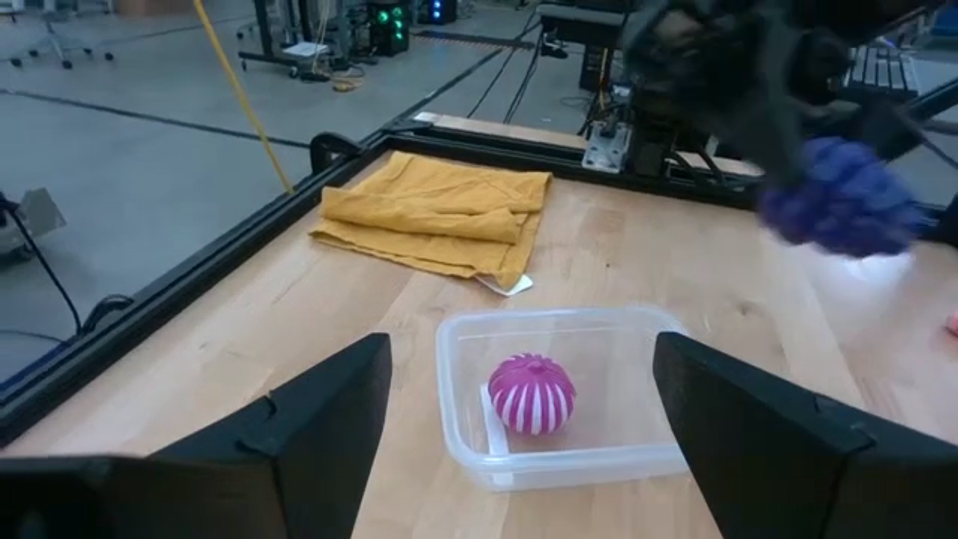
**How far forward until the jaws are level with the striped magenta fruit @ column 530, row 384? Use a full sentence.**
The remaining forward travel before the fingers are even with the striped magenta fruit @ column 530, row 384 is 16.7 centimeters.

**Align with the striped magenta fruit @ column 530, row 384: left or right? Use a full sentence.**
To center on the striped magenta fruit @ column 530, row 384, the arm must translate right.

